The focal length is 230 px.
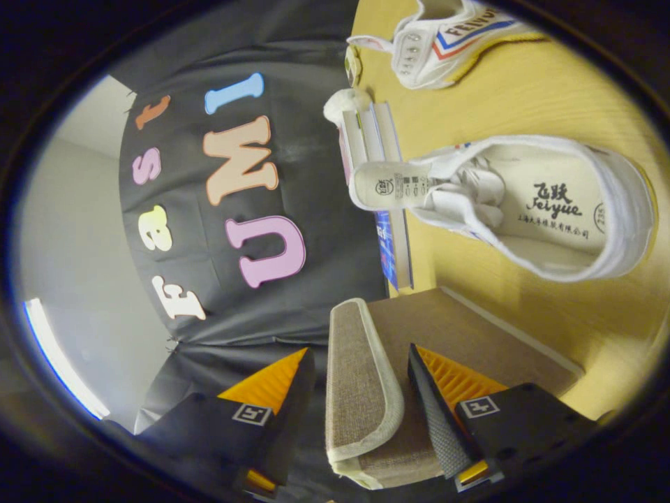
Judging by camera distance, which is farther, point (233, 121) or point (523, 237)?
point (233, 121)

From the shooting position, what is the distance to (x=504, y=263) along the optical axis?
172 millimetres

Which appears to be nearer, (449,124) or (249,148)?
(449,124)

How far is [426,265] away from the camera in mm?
398

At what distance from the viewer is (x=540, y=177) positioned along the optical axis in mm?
92

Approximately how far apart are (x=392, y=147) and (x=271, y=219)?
2.010ft

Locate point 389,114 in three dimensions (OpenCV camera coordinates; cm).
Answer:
(10.1, -32.1, 37.8)

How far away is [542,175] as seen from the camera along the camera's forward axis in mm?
89

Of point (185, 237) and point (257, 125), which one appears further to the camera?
point (185, 237)

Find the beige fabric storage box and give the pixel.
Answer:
(467,328)

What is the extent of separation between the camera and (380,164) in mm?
185

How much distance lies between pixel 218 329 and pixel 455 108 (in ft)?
4.261

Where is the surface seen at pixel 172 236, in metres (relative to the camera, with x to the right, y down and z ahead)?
(-0.791, -0.091, 0.905)

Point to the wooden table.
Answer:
(537,91)

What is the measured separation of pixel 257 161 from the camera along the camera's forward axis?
813mm

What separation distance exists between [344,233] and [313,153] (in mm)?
381

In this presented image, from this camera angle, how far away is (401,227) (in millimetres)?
464

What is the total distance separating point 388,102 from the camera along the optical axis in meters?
0.363

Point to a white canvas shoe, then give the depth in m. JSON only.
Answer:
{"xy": [537, 202], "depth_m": 0.102}

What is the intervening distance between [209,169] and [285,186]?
371 mm
